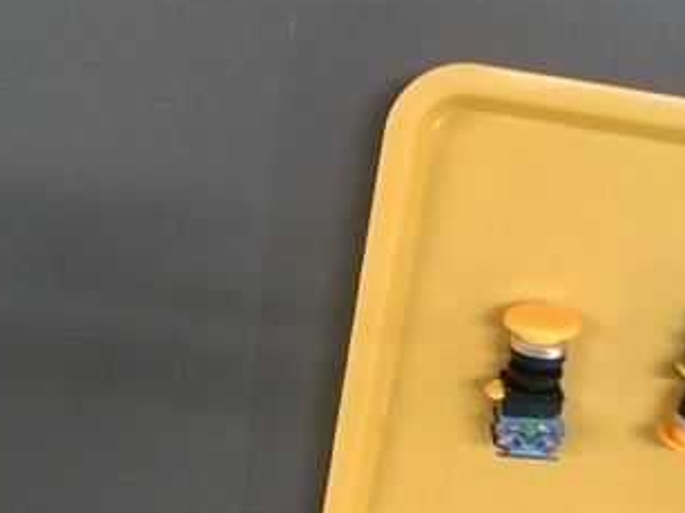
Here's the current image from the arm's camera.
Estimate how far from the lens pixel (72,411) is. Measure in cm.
~49.9 centimetres
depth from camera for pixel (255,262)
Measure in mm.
~468 millimetres
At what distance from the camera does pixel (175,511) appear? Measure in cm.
~51.2 centimetres
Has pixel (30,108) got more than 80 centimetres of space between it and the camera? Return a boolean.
False
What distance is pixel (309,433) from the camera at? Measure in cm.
~49.2 centimetres
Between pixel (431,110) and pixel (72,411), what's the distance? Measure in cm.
~27.0 centimetres
